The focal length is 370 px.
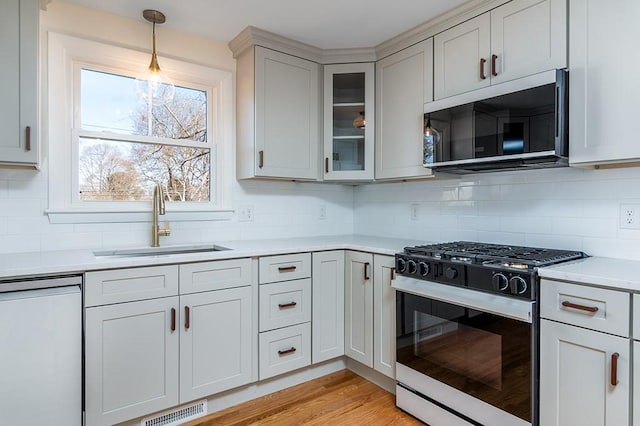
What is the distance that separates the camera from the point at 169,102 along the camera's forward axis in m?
2.60

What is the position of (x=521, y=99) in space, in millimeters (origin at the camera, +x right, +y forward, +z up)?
(1003, 1831, 565)

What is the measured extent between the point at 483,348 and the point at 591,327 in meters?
0.47

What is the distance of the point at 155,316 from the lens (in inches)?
76.3

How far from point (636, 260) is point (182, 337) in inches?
92.8

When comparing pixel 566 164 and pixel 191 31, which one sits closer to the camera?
pixel 566 164

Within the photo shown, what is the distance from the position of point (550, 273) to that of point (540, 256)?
0.29m

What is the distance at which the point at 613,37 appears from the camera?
1.62 metres

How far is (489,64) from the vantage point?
2.06 metres

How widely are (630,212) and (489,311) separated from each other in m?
0.89

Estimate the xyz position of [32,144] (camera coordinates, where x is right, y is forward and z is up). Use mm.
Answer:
(-1439, 1842, 343)

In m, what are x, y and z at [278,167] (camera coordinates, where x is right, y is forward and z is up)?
(-0.30, 2.67, 0.33)

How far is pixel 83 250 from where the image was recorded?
2191 mm

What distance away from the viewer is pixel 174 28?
2.52 m

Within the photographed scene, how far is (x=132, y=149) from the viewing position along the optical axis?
8.09ft

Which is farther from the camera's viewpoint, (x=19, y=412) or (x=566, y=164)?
(x=566, y=164)

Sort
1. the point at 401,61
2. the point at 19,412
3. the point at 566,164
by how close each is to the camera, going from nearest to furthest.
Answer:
1. the point at 19,412
2. the point at 566,164
3. the point at 401,61

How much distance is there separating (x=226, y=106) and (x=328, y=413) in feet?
7.24

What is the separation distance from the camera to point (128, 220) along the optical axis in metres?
2.39

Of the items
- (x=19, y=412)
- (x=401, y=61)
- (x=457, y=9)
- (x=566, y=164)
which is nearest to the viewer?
(x=19, y=412)

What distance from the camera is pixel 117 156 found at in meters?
2.42

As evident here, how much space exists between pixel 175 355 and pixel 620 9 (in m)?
2.70

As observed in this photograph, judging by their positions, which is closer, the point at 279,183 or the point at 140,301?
the point at 140,301
